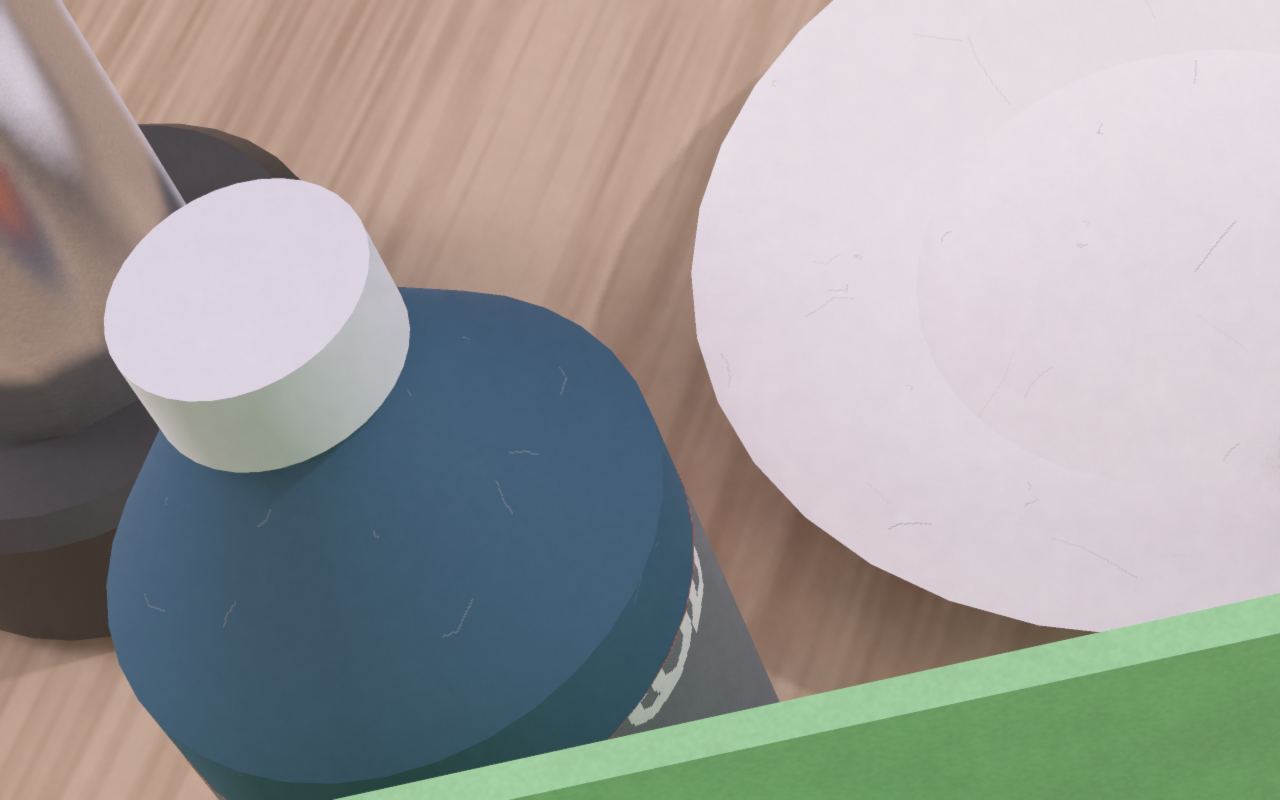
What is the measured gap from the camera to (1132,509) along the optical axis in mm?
402

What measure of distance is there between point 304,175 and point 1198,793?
0.27 m

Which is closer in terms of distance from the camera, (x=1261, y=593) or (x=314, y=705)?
(x=314, y=705)

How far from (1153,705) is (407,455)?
8.4 centimetres

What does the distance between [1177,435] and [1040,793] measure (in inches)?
5.76

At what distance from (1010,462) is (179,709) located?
16.1 cm

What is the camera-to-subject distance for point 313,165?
50.5 cm

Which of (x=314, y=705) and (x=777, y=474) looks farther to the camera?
(x=777, y=474)

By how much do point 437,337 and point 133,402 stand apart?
150 millimetres

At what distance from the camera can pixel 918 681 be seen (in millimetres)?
263

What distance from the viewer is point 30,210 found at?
15.66 inches

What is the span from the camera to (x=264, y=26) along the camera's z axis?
1.746ft

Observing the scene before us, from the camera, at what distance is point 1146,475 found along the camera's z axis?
40.9 cm

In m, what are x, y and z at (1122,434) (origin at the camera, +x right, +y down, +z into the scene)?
(0.076, 0.005, 0.414)

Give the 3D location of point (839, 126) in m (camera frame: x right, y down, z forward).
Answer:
(0.035, -0.048, 0.457)

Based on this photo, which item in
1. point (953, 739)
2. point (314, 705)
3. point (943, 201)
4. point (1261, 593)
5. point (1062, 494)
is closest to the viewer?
point (953, 739)

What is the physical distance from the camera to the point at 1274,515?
39.2cm

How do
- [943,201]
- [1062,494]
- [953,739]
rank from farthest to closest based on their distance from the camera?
[943,201] → [1062,494] → [953,739]

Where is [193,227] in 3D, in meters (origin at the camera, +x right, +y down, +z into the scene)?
(-0.049, -0.019, 0.286)

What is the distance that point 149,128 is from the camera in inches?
18.51

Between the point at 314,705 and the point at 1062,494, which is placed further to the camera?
the point at 1062,494

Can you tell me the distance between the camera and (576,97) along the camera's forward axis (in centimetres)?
49.7

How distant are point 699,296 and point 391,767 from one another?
0.523ft
